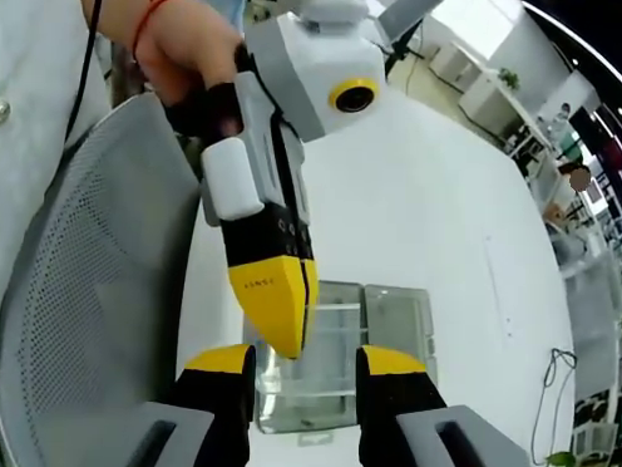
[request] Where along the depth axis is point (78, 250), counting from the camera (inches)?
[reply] 5.8 inches
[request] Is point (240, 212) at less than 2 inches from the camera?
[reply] No
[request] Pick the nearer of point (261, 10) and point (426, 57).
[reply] Point (261, 10)
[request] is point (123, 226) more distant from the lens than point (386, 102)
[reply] No
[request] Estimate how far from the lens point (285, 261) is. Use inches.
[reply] 4.0 inches
